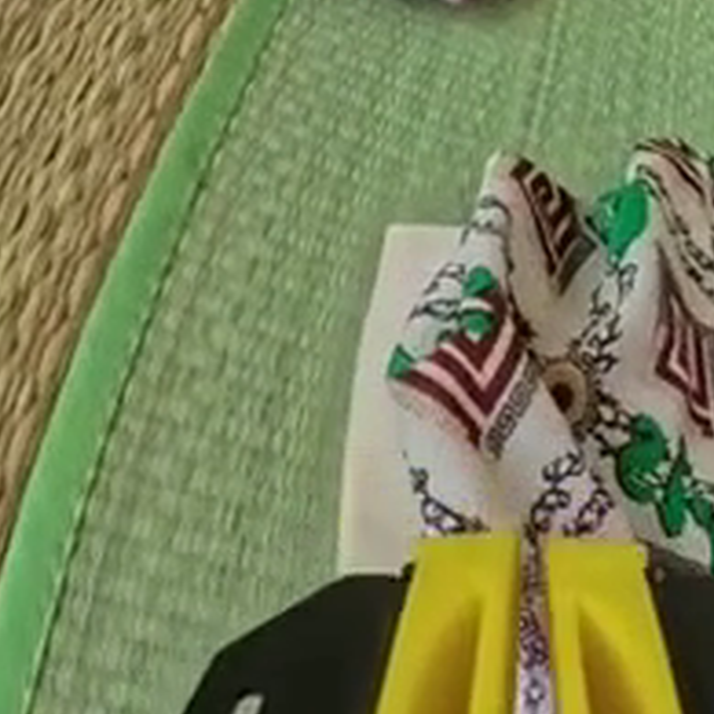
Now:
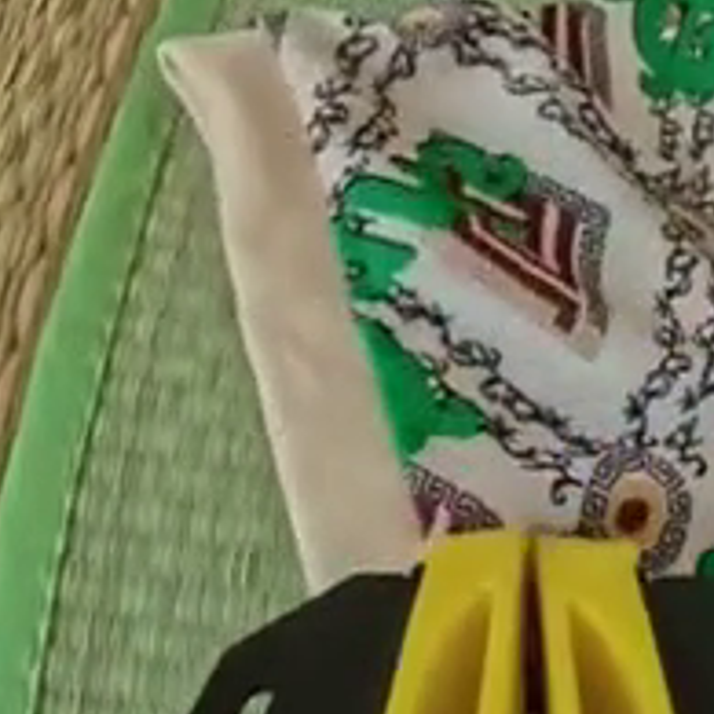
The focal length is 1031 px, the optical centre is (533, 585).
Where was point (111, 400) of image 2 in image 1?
[141, 374]
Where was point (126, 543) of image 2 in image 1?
[142, 486]
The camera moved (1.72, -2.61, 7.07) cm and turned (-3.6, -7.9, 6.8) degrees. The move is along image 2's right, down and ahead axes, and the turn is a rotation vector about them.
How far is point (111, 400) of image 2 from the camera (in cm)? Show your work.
Same point in image 1: (141, 374)
Lens distortion: too large to triangulate
Depth: about 23.7 cm
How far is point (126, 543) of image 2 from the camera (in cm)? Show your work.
Same point in image 1: (142, 486)
Lens distortion: too large to triangulate
Depth: about 22.9 cm
